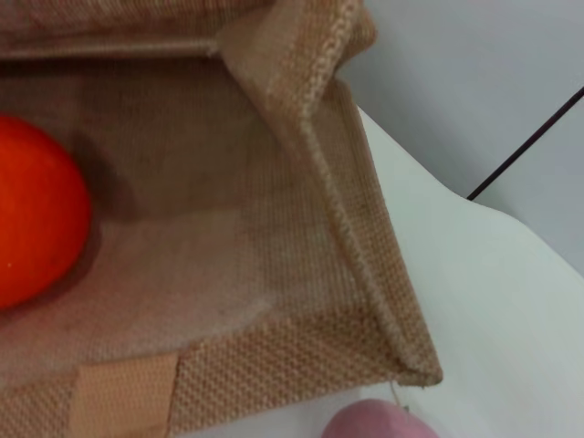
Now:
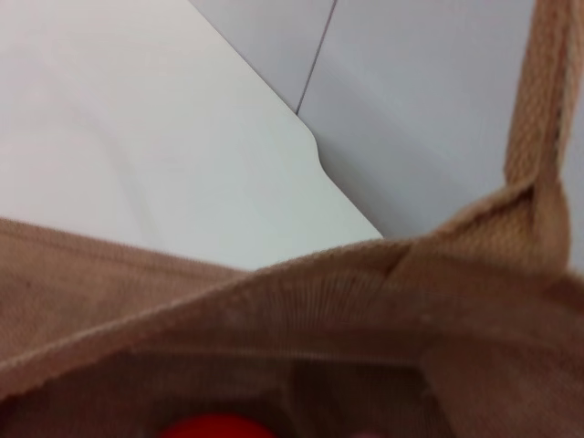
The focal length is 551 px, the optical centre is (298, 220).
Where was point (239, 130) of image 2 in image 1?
out of view
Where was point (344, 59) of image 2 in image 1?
out of view
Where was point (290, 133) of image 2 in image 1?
out of view
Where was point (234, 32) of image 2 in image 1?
out of view
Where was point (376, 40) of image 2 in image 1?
out of view
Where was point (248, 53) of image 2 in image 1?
out of view
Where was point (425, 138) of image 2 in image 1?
out of view
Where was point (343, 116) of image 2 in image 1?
out of view
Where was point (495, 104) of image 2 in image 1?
out of view
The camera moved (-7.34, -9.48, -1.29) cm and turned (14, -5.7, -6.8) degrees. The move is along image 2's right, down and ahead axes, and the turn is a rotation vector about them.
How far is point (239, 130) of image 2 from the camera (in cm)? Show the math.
In image 1: out of view, so can't triangulate
Estimated depth ~ 49.3 cm
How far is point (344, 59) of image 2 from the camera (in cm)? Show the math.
In image 1: out of view, so can't triangulate
Estimated depth ~ 46.5 cm
